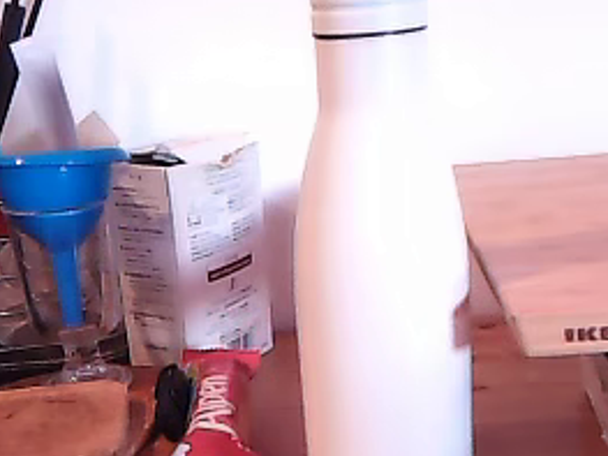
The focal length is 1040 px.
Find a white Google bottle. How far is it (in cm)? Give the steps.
Location: (389, 276)
Opposite edges: (294, 282), (467, 275)
Size in the image = √((467 - 294)² + (282 - 275)²) = 173 px
Actual size ≈ 6.4 cm
Depth = focal length · actual size / size in the image = 1040 · 6.4 / 173 = 38.5 cm
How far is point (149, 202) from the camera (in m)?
0.627
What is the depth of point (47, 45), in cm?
73.6
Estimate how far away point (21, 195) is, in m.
0.605
